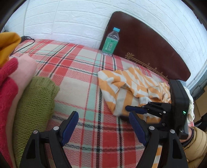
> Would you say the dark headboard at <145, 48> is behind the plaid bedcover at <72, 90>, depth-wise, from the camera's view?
Yes
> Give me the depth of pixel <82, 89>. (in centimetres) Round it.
It's roughly 20 cm from the lens.
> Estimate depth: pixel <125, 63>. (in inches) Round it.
It's 15 in away.
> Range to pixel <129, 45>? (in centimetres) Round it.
The depth is 37 cm.
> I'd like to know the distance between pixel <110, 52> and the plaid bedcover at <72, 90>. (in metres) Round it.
Somewhere around 0.29 m.
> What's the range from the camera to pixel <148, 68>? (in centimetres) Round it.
About 46 cm.
